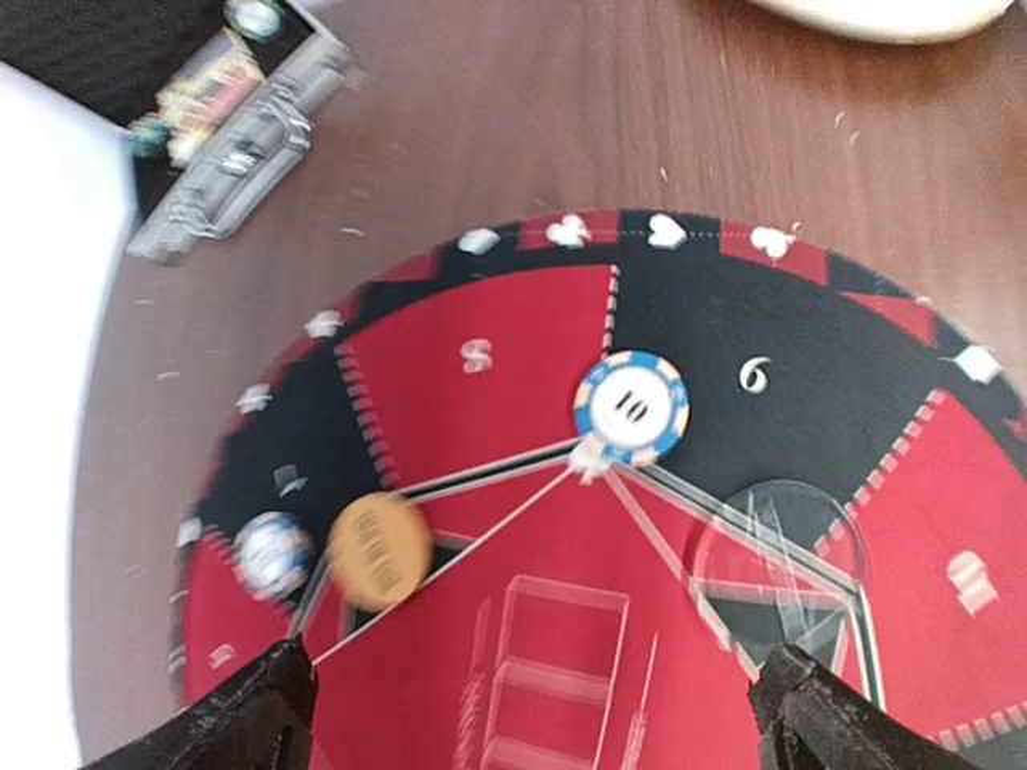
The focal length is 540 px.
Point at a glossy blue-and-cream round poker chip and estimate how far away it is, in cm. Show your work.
Position in the image: (633, 400)
Edge pixels: (594, 368), (673, 447)
Size in pixels = √((673 - 594)² + (447 - 368)²) = 112 px
True size ≈ 4.0 cm
Distance from the camera = focal length · true size / size in pixels = 540 · 4.0 / 112 = 19.3 cm
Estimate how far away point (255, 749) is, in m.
0.072
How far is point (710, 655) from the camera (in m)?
0.170
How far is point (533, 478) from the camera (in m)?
0.205
